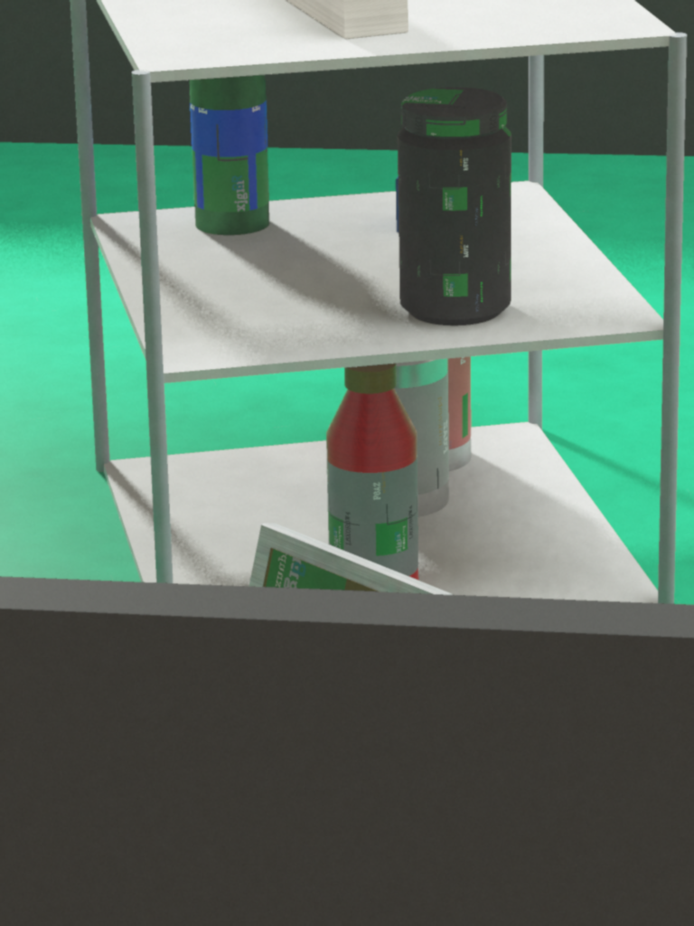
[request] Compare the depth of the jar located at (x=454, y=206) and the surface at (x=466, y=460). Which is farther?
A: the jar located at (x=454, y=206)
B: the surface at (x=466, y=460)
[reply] B
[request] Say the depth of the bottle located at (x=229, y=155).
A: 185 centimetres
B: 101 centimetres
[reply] A
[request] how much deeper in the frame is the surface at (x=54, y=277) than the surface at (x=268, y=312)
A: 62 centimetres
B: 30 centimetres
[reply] A
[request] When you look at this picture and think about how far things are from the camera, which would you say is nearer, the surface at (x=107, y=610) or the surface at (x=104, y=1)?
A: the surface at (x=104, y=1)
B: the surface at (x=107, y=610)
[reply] B
